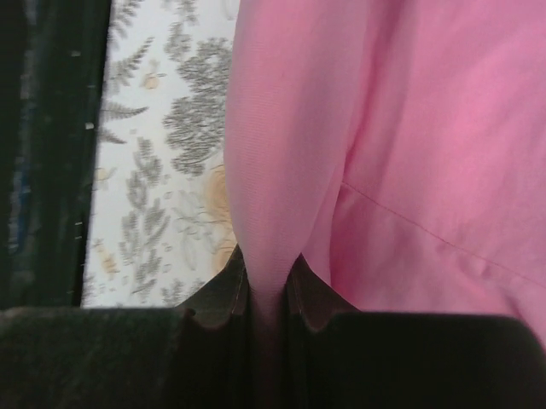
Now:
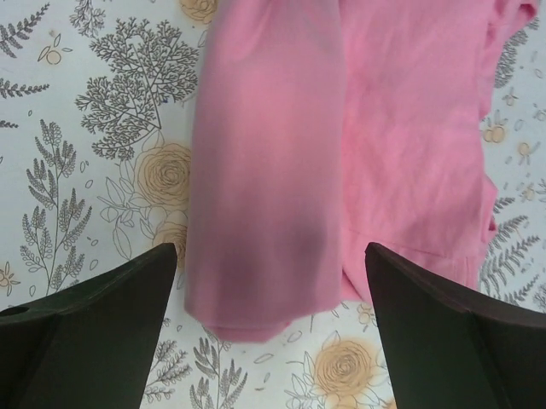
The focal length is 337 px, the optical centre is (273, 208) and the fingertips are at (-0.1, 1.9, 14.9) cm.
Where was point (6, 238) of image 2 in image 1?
[110, 233]
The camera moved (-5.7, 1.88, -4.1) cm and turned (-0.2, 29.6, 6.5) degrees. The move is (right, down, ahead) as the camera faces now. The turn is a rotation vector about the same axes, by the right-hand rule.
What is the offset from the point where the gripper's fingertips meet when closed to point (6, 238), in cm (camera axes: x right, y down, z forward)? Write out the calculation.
Same point in image 1: (110, 233)
Lens distortion: small
With the camera's turn undone = (110, 233) rotated by (0.2, -29.6, -6.5) degrees = (-207, 289)
Disparity in x = -207 - 6 = -213 px
Pixels from centre = -207 - 273 = -480 px
Depth = (focal length × move right - pixels from centre × move ahead) / disparity = (337 × (-5.7) - (-480) × (-4.1)) / (-213) = (-1920.9 - 1968) / (-213) = -3888.9 / (-213) = 18.3 cm
Right of the camera ≈ -14.7 cm
Down from the camera ≈ 1.7 cm
Offset = (right, down, depth) - fingertips = (-14.7, 1.7, 18.3) - (-0.1, 1.9, 14.9) = (-14.6, -0.2, 3.4) cm
Is that point where the fingertips would close? no
